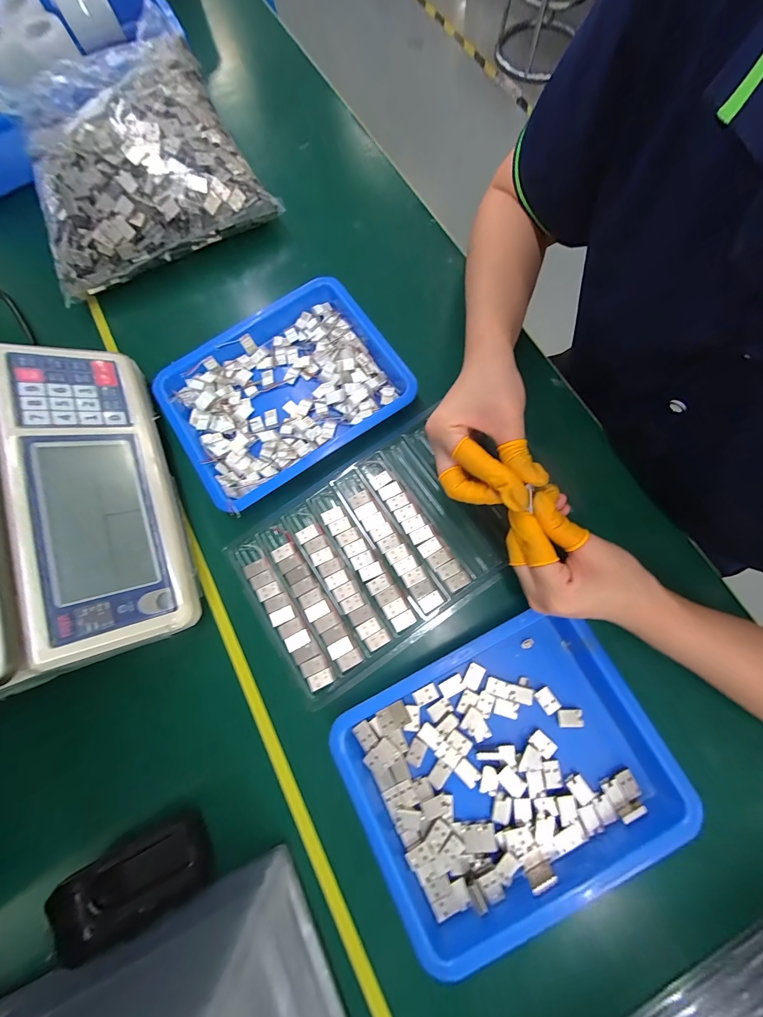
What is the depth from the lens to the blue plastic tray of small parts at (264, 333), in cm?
32.7
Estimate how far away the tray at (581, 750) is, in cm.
25.0
